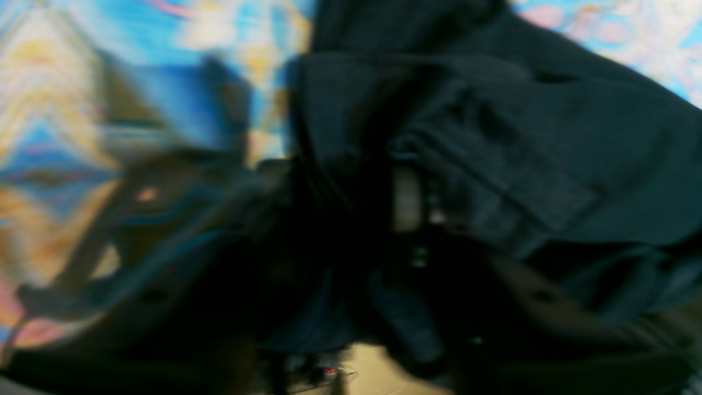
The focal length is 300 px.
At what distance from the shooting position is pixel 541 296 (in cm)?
6.0

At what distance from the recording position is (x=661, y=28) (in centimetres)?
11.8
